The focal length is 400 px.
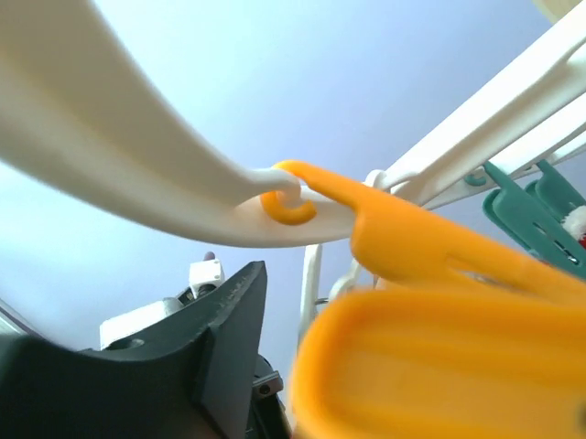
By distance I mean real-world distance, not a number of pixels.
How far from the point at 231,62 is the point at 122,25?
0.572ft

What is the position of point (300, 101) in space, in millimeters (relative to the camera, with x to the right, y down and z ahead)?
(13, -185, 622)

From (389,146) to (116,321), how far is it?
1.659ft

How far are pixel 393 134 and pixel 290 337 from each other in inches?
14.49

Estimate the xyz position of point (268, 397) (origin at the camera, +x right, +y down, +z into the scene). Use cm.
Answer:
(-1.6, 11.8, 26.2)

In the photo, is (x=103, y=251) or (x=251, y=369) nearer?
(x=251, y=369)

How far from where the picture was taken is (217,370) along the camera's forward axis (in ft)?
0.258

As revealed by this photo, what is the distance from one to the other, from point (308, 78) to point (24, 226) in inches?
20.01

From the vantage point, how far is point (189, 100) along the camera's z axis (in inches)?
24.89

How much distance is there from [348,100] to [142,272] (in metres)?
0.429

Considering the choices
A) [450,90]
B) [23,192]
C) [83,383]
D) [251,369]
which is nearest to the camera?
[83,383]

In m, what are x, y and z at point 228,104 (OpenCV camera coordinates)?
(-0.099, -0.179, 0.629)

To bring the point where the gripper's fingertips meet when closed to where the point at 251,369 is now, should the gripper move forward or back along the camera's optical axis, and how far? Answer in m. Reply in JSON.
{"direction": "back", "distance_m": 0.037}

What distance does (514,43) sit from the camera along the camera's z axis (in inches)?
23.46

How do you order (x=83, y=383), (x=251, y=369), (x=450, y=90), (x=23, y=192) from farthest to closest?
(x=23, y=192)
(x=450, y=90)
(x=251, y=369)
(x=83, y=383)

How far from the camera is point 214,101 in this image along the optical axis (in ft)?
2.067

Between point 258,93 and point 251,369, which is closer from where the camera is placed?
point 251,369

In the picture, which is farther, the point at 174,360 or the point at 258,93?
the point at 258,93

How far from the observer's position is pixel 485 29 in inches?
23.45

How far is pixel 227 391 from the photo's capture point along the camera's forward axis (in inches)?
3.39

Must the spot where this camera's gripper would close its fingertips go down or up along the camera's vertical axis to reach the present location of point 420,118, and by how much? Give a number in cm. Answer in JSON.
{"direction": "up", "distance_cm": 18.0}

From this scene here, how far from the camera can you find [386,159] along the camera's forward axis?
62.3cm

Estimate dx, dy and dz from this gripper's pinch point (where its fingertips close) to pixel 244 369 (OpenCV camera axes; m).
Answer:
(-0.022, 0.019, -0.045)

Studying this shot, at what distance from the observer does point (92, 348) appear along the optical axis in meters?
0.672

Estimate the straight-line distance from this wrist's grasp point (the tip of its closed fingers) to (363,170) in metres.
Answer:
0.499

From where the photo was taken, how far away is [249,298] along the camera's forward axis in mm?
110

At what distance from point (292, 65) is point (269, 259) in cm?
30.7
